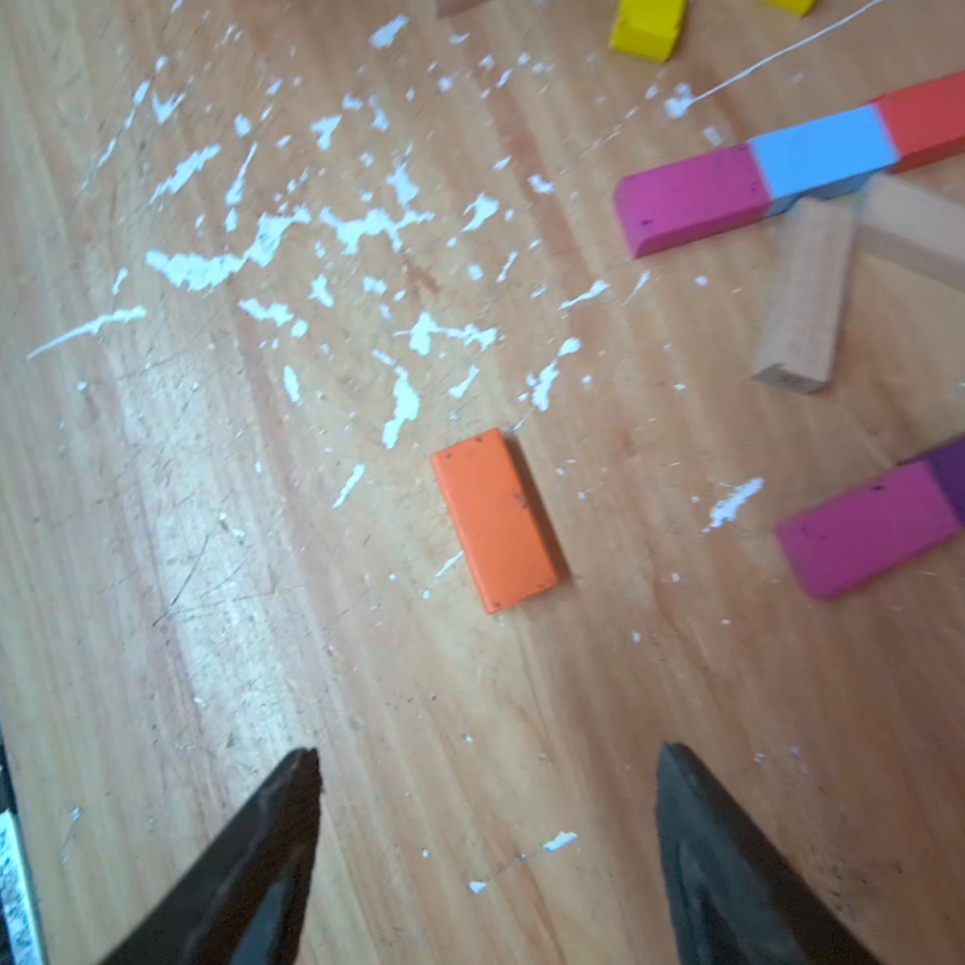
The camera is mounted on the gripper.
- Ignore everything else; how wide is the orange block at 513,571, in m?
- Approximately 0.029 m
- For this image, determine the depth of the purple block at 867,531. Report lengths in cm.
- Approximately 21.0 cm
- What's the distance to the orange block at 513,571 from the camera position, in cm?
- Approximately 20.5 cm
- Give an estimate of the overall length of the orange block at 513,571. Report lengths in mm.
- Approximately 61 mm
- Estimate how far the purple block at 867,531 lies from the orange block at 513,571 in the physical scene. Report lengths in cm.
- Approximately 13.9 cm
